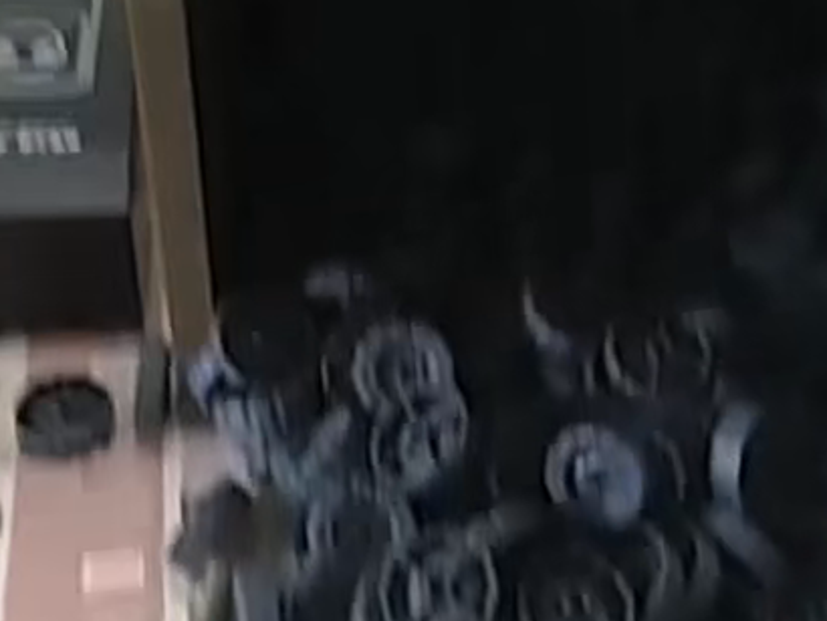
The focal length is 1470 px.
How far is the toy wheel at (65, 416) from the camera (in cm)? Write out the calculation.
Opposite edges: (14, 415), (116, 415)
Real size ≈ 4.2 cm
Size in pixels = 116 - 14 = 102 px
Depth = focal length · real size / size in pixels = 1470 · 4.2 / 102 = 60.5 cm
